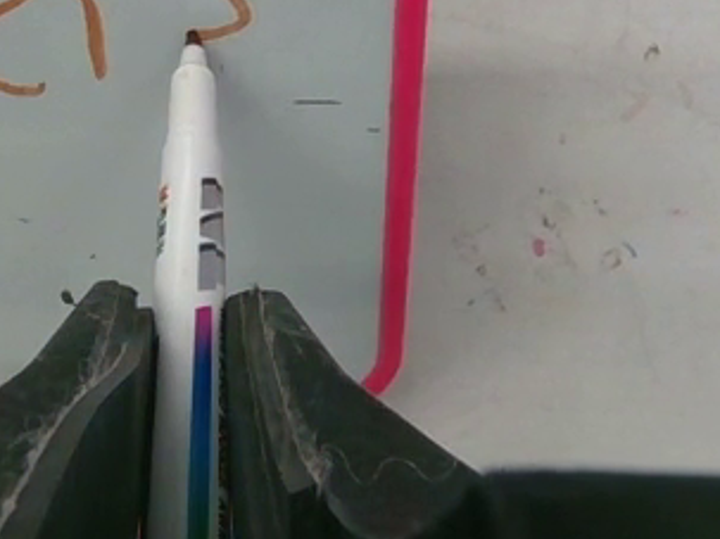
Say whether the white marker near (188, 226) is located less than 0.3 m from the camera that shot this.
yes
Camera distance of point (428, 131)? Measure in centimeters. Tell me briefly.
The depth of point (428, 131) is 31.5 cm.
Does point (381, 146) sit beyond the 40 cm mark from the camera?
no
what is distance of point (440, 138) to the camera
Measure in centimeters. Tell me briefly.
Measured from the camera, point (440, 138) is 31.4 cm away.
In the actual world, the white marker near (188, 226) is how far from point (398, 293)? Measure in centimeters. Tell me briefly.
As the crow flies, the white marker near (188, 226) to point (398, 293) is 10.1 cm.
